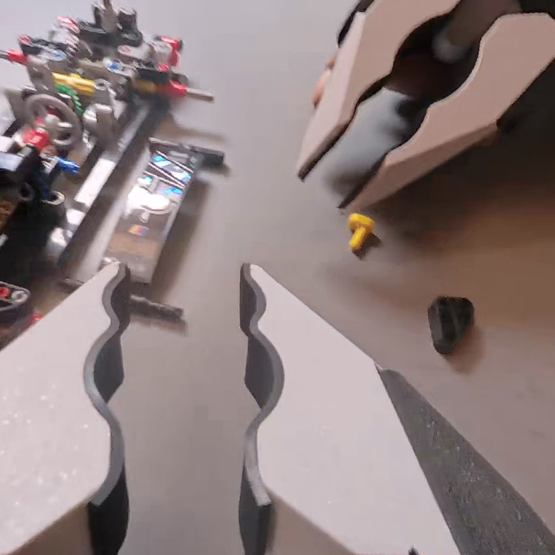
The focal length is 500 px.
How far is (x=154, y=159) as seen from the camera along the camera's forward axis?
243mm

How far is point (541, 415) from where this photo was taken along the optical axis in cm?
20.6

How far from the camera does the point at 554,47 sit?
0.219 meters

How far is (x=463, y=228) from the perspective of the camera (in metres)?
0.261

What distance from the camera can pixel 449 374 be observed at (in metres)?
0.210

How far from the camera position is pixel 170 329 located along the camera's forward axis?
20.1 cm

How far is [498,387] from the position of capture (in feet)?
0.688

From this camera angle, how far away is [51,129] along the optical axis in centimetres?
21.1
